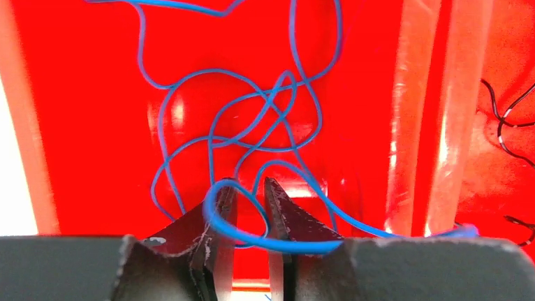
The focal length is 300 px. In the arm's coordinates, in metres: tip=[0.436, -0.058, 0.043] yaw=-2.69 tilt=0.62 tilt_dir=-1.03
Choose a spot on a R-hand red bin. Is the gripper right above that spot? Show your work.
R-hand red bin: pixel (408, 162)
Going straight down, the gripper lands at: (252, 173)
Error right in the picture ≈ 0.045 m
Error up in the picture ≈ 0.033 m
Picture right, in the arm's axes = (cos(yaw), sin(yaw)) = (cos(-2.69), sin(-2.69)) = (-0.900, -0.436)
Picture up, in the arm's axes = (-sin(yaw), cos(yaw)) = (0.436, -0.900)
Move = error right × picture right + error up × picture up = 0.045 × (-0.900, -0.436) + 0.033 × (0.436, -0.900) = (-0.026, -0.049) m
Goal = tip + move = (0.436, -0.058) + (-0.026, -0.049) = (0.410, -0.107) m
Distance to move = √((-0.026)² + (-0.049)²) = 0.055 m
Lined up (within 0.02 m)? 0.055 ≥ 0.02, so no
